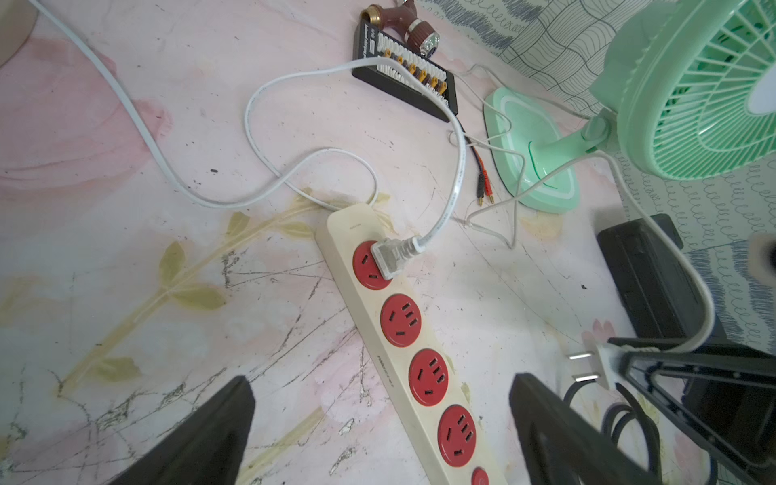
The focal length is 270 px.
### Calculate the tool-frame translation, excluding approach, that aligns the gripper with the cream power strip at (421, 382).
Right by 0.029 meters / down by 0.095 meters.

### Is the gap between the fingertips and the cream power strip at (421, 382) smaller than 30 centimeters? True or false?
True.

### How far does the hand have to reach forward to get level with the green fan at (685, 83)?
0.201 meters.

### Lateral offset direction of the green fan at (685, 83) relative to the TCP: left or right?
Right.

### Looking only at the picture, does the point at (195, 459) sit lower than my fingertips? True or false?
True.

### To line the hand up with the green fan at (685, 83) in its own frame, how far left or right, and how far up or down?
Right by 0.261 meters / up by 0.092 meters.

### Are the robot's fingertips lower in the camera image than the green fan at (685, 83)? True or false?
True.

